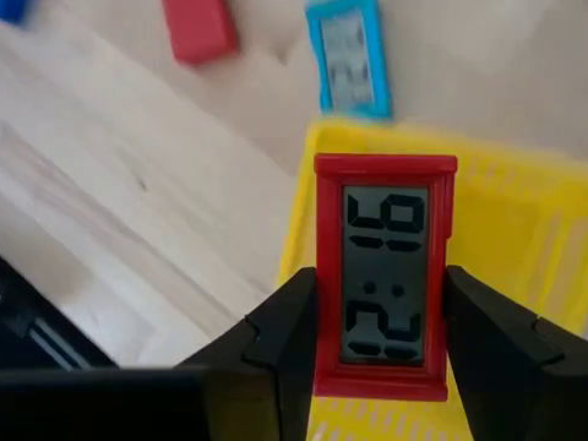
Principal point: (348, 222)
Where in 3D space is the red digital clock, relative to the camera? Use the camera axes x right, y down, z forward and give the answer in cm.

(1.0, -0.6, 9.7)

